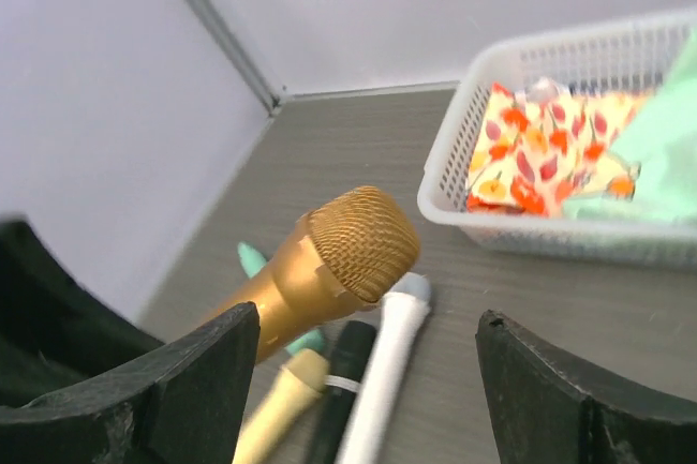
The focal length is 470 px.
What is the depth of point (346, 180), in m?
0.690
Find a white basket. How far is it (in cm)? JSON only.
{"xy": [612, 56], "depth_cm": 48.8}
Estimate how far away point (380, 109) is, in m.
0.756
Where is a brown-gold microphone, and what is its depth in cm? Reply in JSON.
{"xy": [347, 252], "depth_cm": 16.8}
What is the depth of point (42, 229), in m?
0.666
